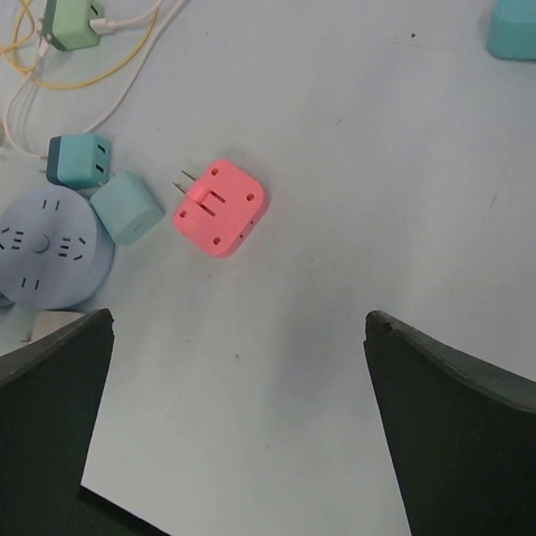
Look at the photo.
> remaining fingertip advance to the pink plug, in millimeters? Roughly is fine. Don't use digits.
one hundred fifty-eight millimetres
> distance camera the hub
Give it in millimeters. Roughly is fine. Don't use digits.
three hundred forty-two millimetres
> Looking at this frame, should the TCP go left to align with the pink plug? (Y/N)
Y
